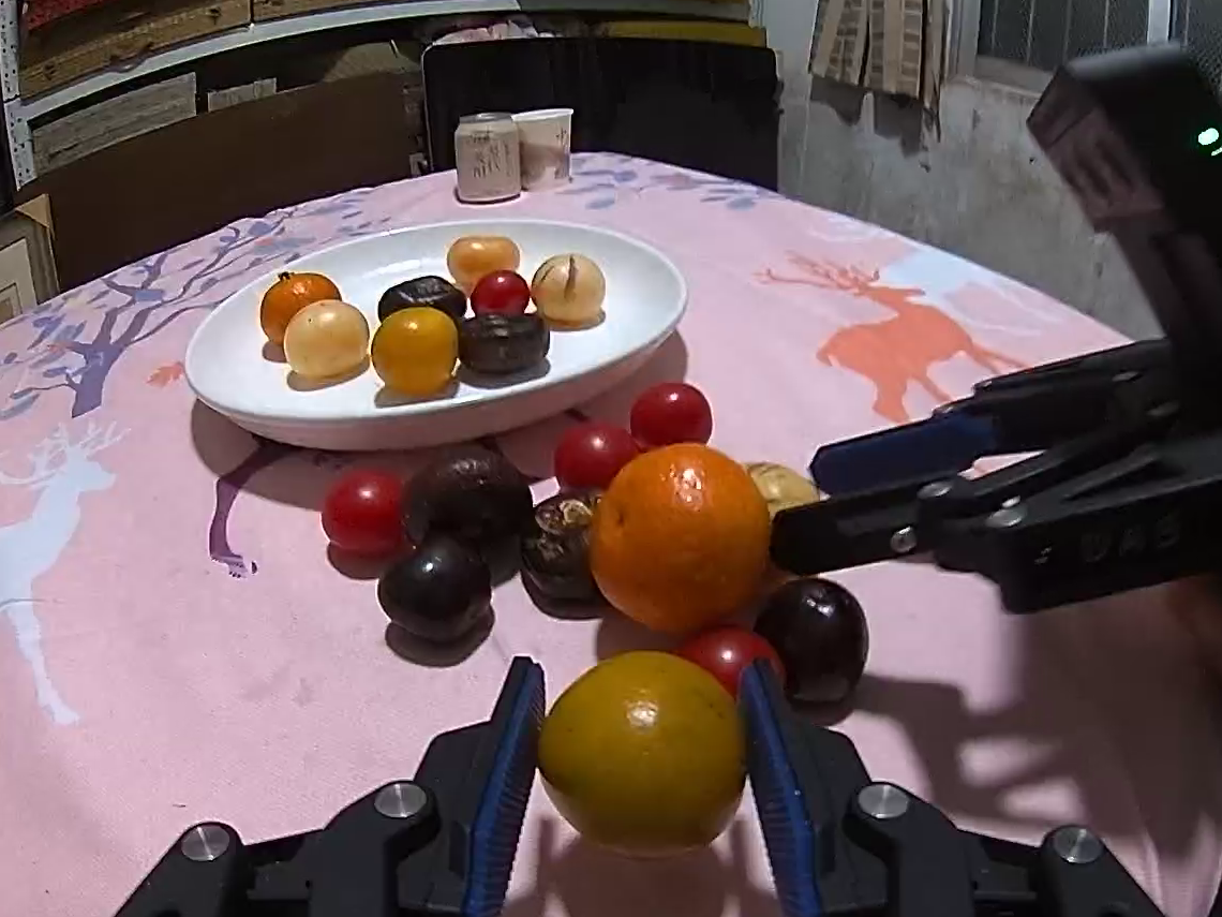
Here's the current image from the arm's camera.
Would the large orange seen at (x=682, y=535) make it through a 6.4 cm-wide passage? yes
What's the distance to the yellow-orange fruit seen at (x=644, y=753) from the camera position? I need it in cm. I'd say 10 cm.
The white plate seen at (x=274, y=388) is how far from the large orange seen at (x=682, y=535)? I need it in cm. That's roughly 24 cm.
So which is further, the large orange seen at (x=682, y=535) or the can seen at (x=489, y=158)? The can lies farther out.
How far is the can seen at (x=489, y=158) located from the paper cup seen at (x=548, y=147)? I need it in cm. ~7 cm
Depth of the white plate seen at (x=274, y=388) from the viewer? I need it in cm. The camera is 29 cm from the white plate seen at (x=274, y=388).
